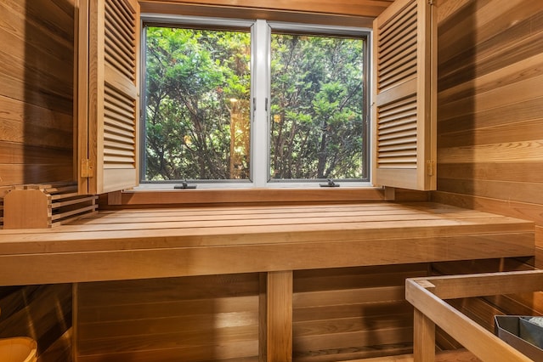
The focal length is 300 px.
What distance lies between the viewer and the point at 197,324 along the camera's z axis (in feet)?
5.53

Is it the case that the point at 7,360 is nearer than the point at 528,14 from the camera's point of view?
Yes

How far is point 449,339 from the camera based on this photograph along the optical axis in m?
1.76

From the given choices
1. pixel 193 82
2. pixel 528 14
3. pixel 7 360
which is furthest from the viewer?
pixel 193 82

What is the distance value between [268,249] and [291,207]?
64 centimetres

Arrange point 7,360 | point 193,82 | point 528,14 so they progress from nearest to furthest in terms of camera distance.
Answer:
point 7,360 < point 528,14 < point 193,82

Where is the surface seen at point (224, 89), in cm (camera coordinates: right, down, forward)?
(-30, -59, 194)

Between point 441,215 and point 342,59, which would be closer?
point 441,215

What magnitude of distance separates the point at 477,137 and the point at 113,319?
7.21ft

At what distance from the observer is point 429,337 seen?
100cm

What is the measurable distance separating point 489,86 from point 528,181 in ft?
1.66

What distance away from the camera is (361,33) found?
2.06 m

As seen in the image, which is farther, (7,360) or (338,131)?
(338,131)

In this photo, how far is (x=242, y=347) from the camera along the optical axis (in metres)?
1.69

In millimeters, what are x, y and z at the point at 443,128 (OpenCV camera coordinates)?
(1053, -321, 1829)

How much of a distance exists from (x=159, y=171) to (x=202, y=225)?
82 centimetres

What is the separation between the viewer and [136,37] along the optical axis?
1602 millimetres

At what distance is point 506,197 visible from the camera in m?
1.44

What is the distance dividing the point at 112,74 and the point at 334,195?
4.47 ft

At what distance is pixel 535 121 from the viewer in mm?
1279

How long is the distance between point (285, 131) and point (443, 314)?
141 cm

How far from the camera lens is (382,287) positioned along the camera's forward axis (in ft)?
6.04

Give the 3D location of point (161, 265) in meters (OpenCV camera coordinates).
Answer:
(-0.40, 0.31, 1.09)
